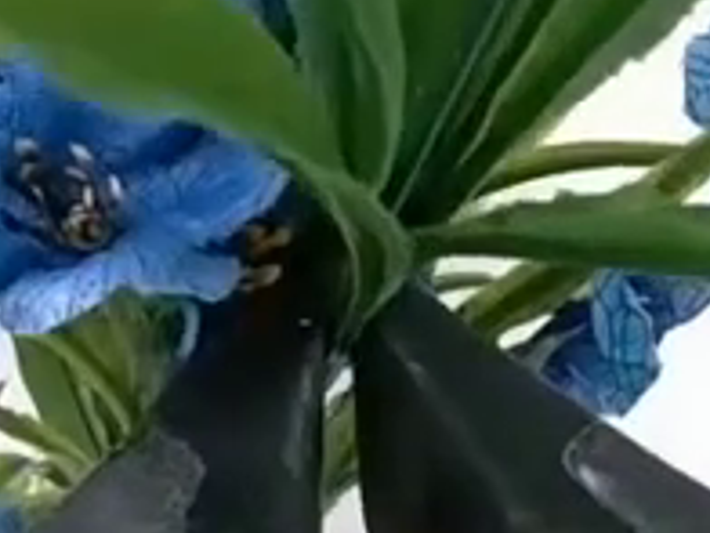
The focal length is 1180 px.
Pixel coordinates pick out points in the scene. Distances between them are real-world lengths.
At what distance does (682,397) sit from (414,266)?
28.6cm

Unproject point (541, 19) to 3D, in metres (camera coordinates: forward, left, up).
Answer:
(0.099, -0.015, 0.021)

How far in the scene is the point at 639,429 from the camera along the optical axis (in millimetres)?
366

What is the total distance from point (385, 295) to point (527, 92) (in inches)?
0.83

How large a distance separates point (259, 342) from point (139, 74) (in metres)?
0.022

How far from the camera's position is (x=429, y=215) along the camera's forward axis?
10.6cm

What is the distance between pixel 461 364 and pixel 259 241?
24 mm

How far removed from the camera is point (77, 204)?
10.1cm

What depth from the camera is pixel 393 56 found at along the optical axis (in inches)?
3.75

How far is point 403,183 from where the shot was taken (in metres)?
0.104

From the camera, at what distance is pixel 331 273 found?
102 millimetres

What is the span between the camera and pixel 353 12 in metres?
0.093

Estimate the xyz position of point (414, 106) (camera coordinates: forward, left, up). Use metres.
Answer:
(0.100, -0.005, 0.014)

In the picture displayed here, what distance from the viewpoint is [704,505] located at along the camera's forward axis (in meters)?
0.068

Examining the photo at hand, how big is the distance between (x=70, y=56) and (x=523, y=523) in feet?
0.143

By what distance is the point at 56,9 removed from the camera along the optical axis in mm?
78

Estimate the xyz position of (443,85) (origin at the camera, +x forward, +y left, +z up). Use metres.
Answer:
(0.100, -0.007, 0.016)
